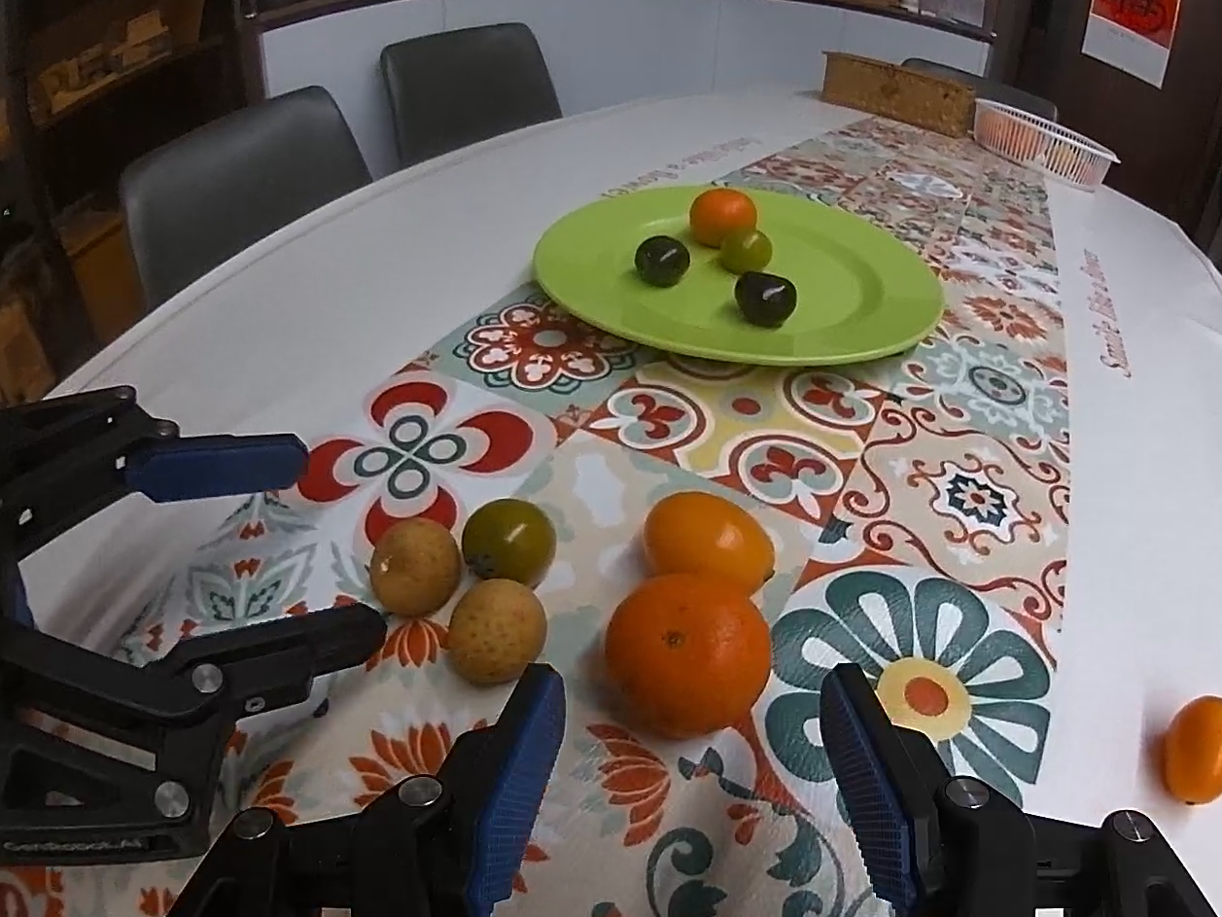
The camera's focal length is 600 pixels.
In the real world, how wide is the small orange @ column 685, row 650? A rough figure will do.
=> 4 centimetres
